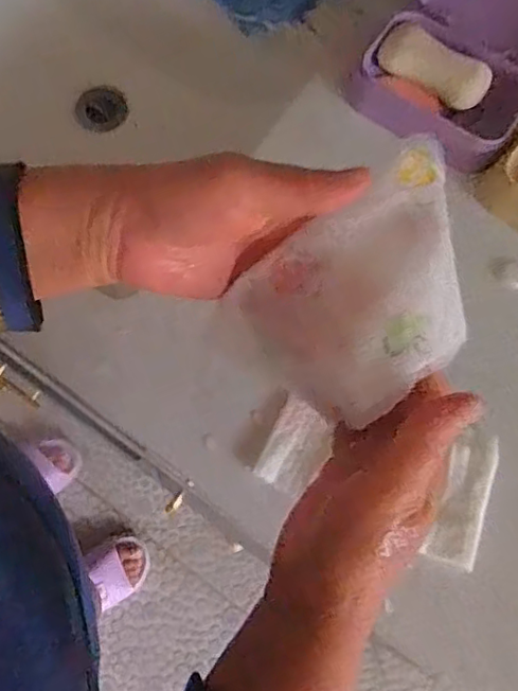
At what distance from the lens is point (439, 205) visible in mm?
284

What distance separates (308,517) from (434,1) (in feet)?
1.48

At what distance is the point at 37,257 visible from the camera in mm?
298

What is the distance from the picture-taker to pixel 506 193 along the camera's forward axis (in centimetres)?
49.6

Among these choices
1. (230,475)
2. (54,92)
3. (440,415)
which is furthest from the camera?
(54,92)

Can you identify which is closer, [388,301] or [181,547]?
[388,301]

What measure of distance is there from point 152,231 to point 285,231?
64mm

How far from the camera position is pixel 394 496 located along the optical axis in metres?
0.27

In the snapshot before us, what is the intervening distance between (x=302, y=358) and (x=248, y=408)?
142 mm

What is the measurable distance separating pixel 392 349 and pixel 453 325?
1.27 inches

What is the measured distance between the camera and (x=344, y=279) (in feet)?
0.96

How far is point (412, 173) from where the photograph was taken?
0.28 metres

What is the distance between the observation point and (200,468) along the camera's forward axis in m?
0.43

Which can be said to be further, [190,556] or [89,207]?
[190,556]

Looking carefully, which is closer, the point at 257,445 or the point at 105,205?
the point at 105,205

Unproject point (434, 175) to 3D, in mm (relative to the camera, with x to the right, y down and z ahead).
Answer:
(77, -76, 283)

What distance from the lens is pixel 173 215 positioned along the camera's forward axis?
274mm

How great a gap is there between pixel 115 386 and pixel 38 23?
0.44 metres

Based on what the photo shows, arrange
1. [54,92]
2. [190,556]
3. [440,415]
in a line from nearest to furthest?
[440,415] < [54,92] < [190,556]

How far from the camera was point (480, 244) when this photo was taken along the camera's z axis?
499 mm

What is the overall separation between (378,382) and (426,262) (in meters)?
0.06

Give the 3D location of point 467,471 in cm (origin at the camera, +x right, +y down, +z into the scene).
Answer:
(14.1, 8.6, 44.3)

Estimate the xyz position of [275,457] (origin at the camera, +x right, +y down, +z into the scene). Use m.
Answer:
(0.010, 0.077, 0.433)
